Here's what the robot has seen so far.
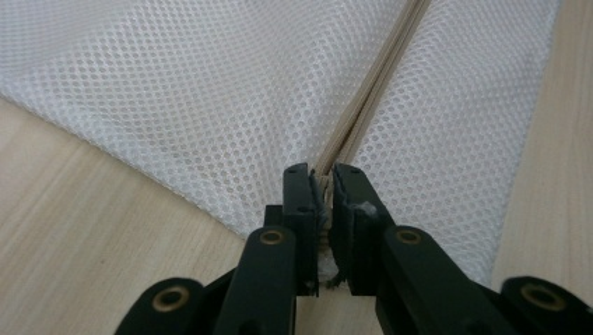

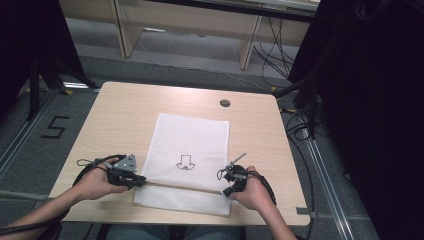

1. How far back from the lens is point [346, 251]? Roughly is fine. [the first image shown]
around 8 cm
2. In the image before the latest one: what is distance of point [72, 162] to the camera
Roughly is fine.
around 13 cm
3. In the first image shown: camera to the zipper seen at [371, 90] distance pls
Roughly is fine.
around 15 cm
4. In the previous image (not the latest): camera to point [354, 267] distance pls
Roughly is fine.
around 8 cm
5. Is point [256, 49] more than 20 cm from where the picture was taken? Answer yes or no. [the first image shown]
no
